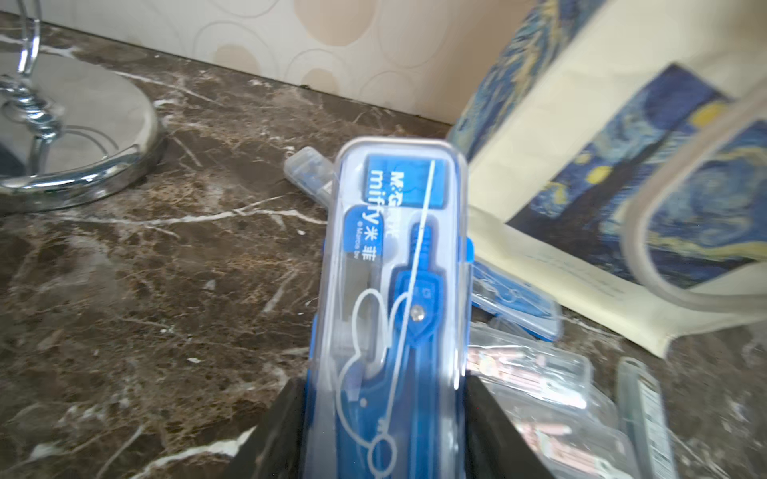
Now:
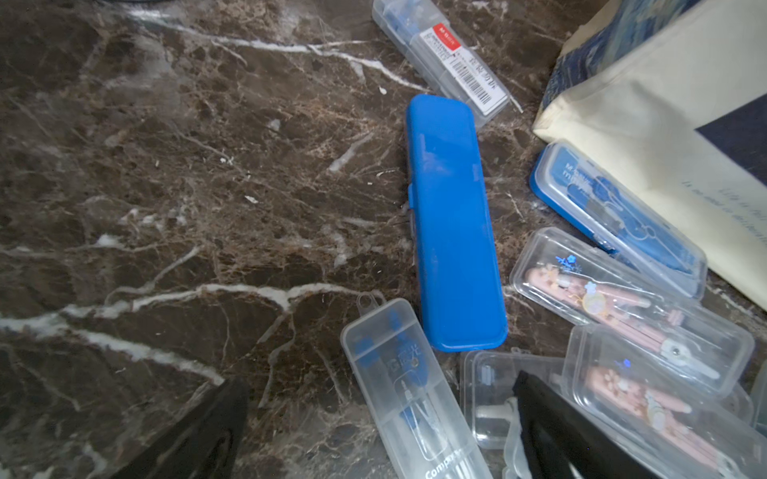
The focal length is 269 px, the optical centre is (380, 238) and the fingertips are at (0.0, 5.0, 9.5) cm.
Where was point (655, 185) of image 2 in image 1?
[507, 256]
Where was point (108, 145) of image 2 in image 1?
[42, 348]
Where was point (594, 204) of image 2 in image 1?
[474, 283]
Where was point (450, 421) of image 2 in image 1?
out of view
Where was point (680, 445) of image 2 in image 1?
[568, 463]
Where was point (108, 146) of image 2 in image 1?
[41, 350]
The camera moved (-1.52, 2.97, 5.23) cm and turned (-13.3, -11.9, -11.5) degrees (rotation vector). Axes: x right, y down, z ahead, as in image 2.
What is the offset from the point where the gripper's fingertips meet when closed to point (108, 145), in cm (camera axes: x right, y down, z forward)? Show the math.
Match in image 1: (42, 348)
Lens distortion: small, but non-square pixels can throw off triangulation
Depth by eye ≈ 14.6 cm
Right of the camera ≈ -14.8 cm
Down from the camera ≈ -4.8 cm
From the fingertips = (right, down, depth) - fingertips = (-14.8, -4.8, 14.6) - (0.0, 5.0, 9.5) = (-14.8, -9.8, 5.1) cm
Between the fingers? no
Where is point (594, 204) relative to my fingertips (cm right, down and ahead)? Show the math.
Match in image 1: (474, 283)
Lens distortion: small
Corrected for the turn = (474, 283) rotated by (13.3, 11.9, 11.5) degrees = (534, 247)
Disparity in x = 534 - 594 = -60 px
Pixels from centre = 534 - 380 = 154 px
Depth = (focal length · move right - pixels from centre · move ahead) / disparity = (269 · (-1.52) - 154 · 5.23) / (-60) = (-408.88 - 805.42) / (-60) = -1214.3 / (-60) = 20.2 cm
Right of the camera = (x - centre x) · depth / focal length = (594 - 380) · 20.2 / 269 = 16.1 cm
Down from the camera = (y - centre y) · depth / focal length = (204 - 238) · 20.2 / 269 = -2.6 cm
From the fingertips = (right, down, depth) - fingertips = (16.1, -2.6, 20.2) - (0.0, 5.0, 9.5) = (16.1, -7.6, 10.7) cm
Between the fingers? no
